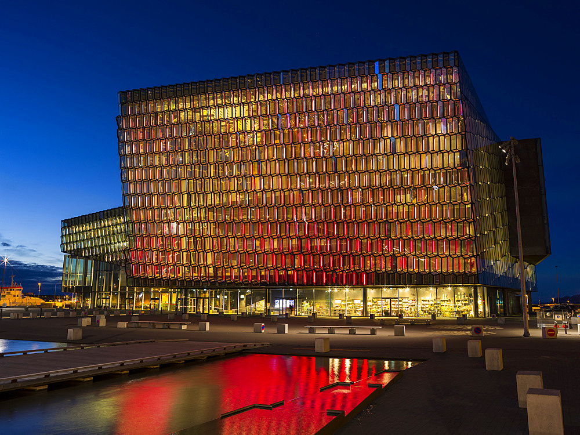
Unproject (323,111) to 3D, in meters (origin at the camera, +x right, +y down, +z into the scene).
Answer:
(4.21, -13.42, 65.69)

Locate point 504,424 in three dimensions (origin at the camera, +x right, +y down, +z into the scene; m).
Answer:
(3.64, 3.52, 8.84)

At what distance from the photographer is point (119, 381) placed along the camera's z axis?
46.2ft

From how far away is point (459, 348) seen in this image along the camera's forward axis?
2222 centimetres

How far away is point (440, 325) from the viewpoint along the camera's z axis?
1713 inches

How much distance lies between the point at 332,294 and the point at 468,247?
17.6 metres

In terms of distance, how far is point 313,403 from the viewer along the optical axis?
10.5 metres

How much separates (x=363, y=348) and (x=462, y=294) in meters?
41.6

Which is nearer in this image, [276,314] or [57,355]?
[57,355]

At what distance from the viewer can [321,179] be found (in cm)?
6494

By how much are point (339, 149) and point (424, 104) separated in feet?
37.1

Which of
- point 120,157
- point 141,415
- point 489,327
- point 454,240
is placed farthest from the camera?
point 120,157

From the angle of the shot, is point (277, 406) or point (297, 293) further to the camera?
point (297, 293)

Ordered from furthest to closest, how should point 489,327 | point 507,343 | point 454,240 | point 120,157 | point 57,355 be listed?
point 120,157 > point 454,240 > point 489,327 > point 507,343 > point 57,355

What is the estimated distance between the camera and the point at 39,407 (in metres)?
10.7

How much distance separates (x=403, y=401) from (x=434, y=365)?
6235 mm

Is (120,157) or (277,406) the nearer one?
(277,406)

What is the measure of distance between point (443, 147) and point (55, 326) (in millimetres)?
44032

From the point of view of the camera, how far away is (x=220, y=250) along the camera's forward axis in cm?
6956

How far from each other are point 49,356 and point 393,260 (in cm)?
4864

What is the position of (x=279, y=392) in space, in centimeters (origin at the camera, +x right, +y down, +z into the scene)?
(-24, 412, 1226)

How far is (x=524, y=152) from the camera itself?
244 ft

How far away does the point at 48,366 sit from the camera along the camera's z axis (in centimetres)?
1438
